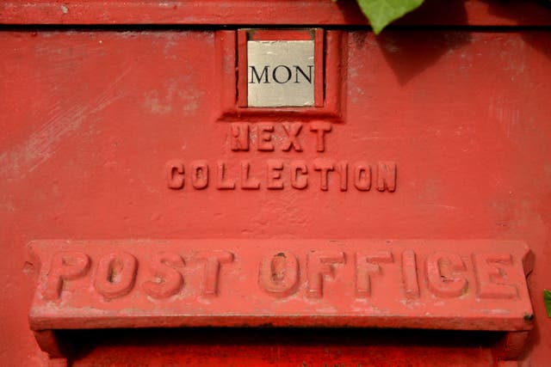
Estimate the real-world distance between the raised metal nameplate at <281, 284> and the surface at <376, 146>. Use a full sentence. The segment joining the raised metal nameplate at <281, 284> and the surface at <376, 146> has a length of 8.9 cm.
The raised metal nameplate at <281, 284> is how far from the camera? Use a full sentence. The raised metal nameplate at <281, 284> appears at a camera distance of 48.2 cm.
How far away does the recessed panel at <281, 73> sit from the point where this was shot? Use a full sentence. Relative to the camera, the recessed panel at <281, 73> sits at a depth of 50.5 cm.
Please tell me the depth of the surface at <512, 110> as seen from the camera. Use a full sentence. Measured from the camera, the surface at <512, 110> is 50.8 cm away.
